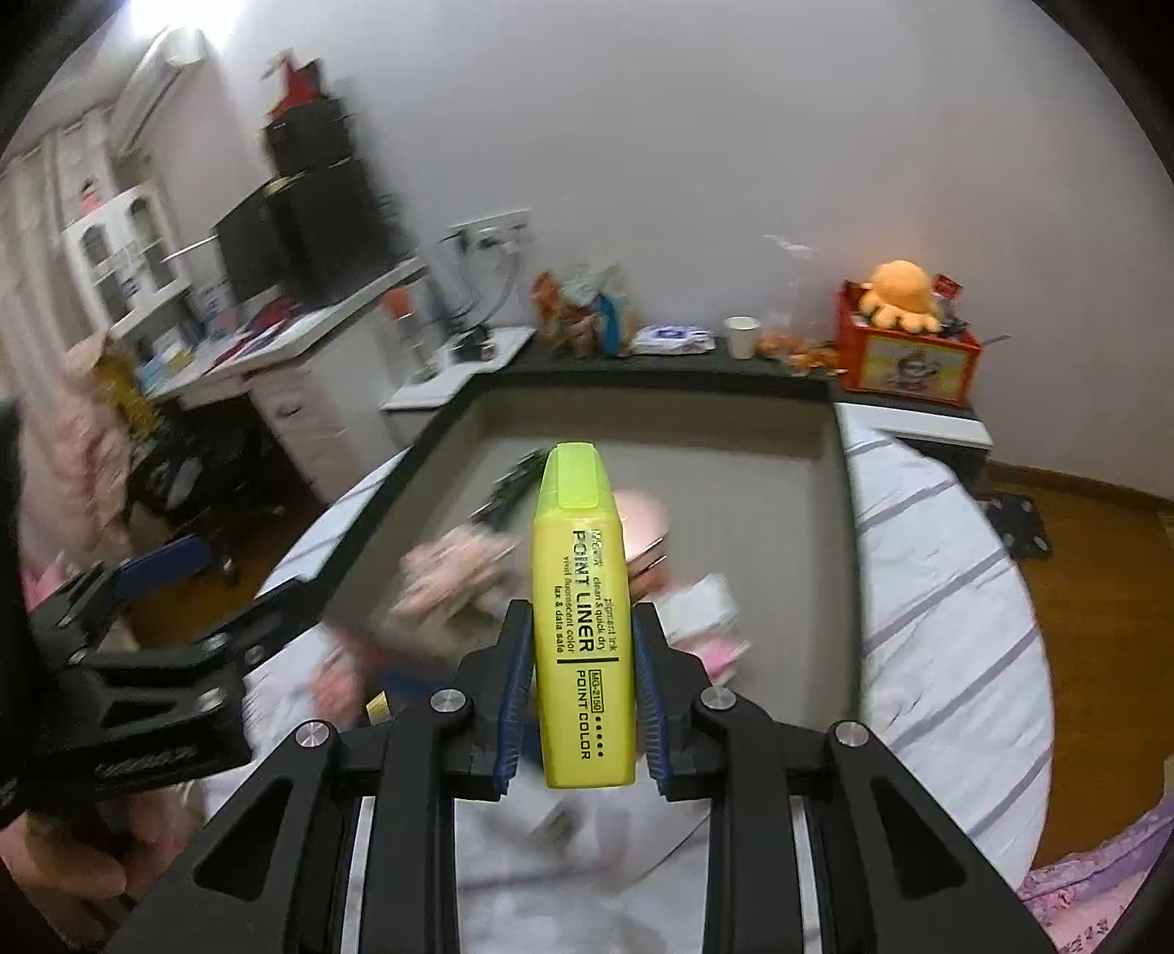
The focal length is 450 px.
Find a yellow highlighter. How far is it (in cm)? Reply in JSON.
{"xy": [582, 625], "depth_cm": 10.8}
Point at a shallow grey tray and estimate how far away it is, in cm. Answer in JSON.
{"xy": [808, 515], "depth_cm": 26.1}
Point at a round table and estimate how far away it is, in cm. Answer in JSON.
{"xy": [946, 625], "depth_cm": 18.5}
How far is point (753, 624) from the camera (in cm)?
22.0
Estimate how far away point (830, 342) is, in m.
0.97
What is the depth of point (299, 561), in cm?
32.2
